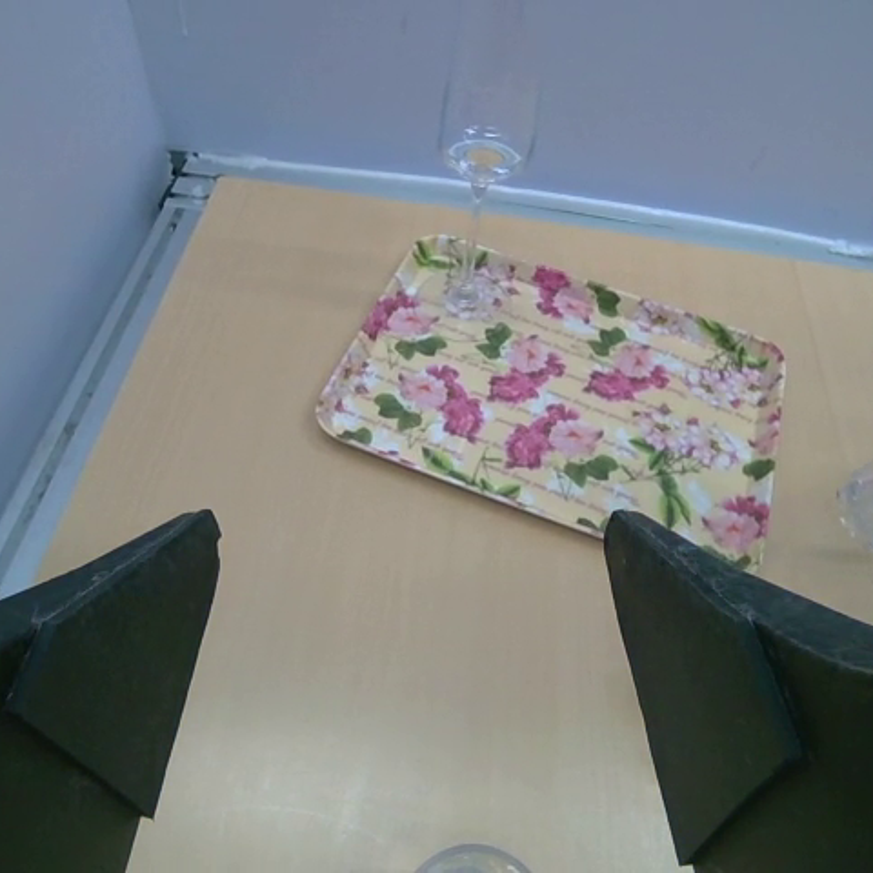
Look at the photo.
I need the length of the flowered tray. Use mm. Number only. Answer: 297
